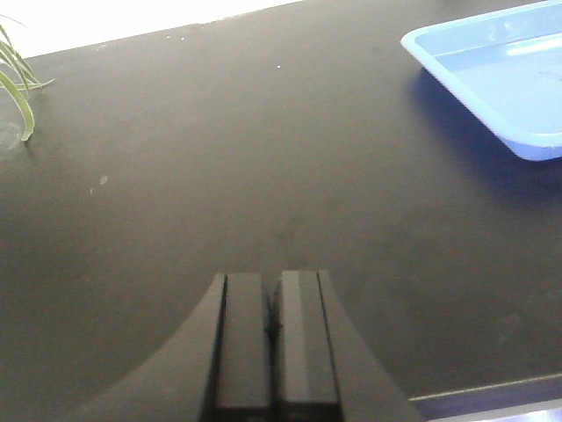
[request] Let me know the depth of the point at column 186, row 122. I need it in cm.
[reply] 47.9 cm
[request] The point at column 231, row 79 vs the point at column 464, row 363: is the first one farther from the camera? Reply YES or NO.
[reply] YES
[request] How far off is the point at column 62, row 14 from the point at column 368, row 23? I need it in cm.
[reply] 54.9 cm
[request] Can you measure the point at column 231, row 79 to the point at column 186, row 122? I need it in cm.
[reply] 10.7 cm
